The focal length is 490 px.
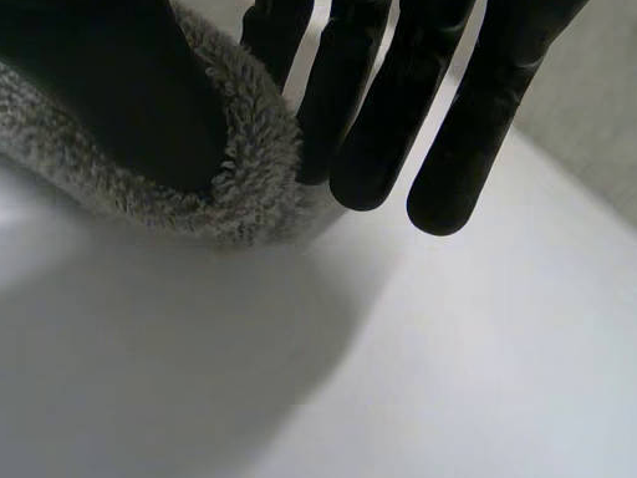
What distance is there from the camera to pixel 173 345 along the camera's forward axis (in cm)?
13.3

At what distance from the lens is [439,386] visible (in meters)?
0.188

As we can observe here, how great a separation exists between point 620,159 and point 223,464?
60.5cm

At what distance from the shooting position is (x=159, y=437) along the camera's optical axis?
116 millimetres

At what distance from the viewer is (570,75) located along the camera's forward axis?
22.38 inches

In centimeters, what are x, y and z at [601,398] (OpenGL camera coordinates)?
(13.5, -7.6, -24.4)

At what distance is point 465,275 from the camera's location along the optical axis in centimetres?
25.3

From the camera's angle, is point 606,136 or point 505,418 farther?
point 606,136

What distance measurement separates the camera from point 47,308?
0.390 feet

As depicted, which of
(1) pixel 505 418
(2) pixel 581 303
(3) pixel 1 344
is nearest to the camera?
(3) pixel 1 344

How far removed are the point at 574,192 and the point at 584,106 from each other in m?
0.125

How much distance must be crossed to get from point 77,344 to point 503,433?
0.155 m

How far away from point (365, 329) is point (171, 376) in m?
0.079

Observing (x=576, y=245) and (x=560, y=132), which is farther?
(x=560, y=132)

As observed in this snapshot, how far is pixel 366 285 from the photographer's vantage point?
0.659 feet

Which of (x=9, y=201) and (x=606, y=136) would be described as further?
(x=606, y=136)

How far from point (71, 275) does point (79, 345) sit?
0.067 ft

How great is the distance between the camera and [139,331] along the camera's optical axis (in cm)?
12.9

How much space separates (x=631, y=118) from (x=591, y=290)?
1.059 ft

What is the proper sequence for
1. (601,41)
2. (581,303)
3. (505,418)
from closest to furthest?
(505,418)
(581,303)
(601,41)

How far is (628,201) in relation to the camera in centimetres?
58.6

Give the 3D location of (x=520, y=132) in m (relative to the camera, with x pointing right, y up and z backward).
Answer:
(0.247, 0.131, -0.609)

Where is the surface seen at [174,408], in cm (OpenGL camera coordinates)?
(-3.6, -4.3, -12.3)
